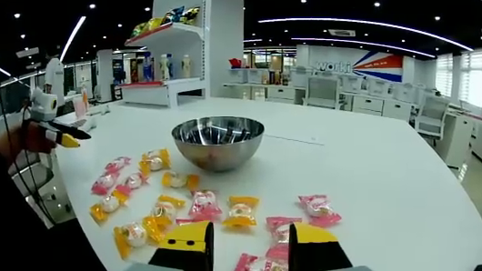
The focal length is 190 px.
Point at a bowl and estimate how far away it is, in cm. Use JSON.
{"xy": [218, 153], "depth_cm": 33.0}
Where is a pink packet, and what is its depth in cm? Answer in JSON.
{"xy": [316, 204], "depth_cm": 27.5}
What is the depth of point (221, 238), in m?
0.229
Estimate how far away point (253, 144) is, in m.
0.356
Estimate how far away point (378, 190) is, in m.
0.311
